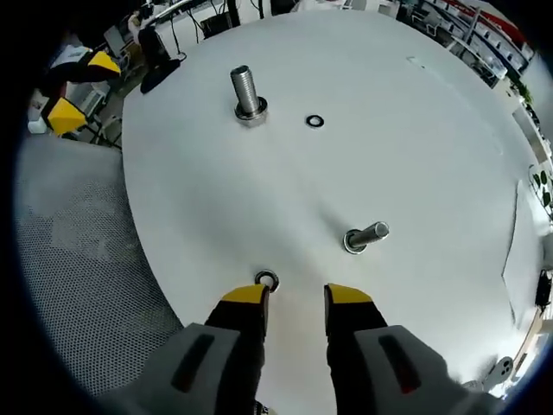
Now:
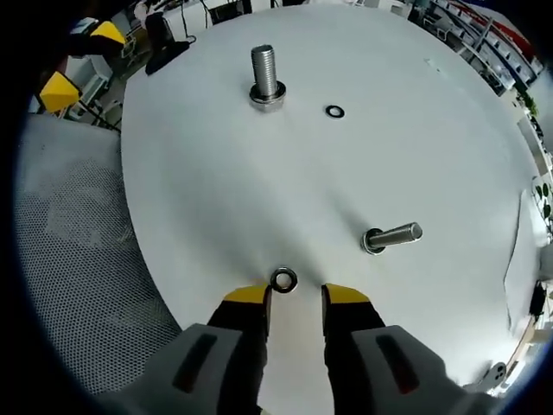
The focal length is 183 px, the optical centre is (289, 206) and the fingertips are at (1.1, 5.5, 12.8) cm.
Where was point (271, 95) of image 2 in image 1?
[254, 111]
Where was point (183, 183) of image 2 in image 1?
[181, 195]
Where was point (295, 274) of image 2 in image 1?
[276, 276]
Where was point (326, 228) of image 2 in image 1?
[308, 232]
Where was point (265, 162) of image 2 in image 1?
[251, 174]
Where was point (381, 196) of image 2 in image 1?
[361, 198]
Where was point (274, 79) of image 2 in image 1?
[255, 96]
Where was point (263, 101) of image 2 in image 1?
[247, 118]
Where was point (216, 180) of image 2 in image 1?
[209, 191]
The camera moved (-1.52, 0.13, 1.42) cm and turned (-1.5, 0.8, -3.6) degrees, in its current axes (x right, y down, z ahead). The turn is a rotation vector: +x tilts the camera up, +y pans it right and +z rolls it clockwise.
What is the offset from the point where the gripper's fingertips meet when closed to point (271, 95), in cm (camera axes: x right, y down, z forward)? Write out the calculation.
Match in image 1: (254, 111)
Lens distortion: too large to triangulate
Estimated depth ≈ 15.0 cm
Right of the camera ≈ -1.6 cm
Down from the camera ≈ -10.5 cm
Offset = (right, down, depth) - fingertips = (-1.6, -10.5, 15.0) - (1.1, 5.5, 12.8) = (-2.7, -16.0, 2.2) cm
Between the fingers? no
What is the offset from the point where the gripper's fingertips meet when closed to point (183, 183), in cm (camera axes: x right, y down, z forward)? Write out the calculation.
Match in image 1: (181, 195)
Lens distortion: too large to triangulate
Estimated depth ≈ 14.8 cm
Right of the camera ≈ -9.8 cm
Down from the camera ≈ -2.1 cm
Offset = (right, down, depth) - fingertips = (-9.8, -2.1, 14.8) - (1.1, 5.5, 12.8) = (-10.9, -7.6, 2.0) cm
Between the fingers? no
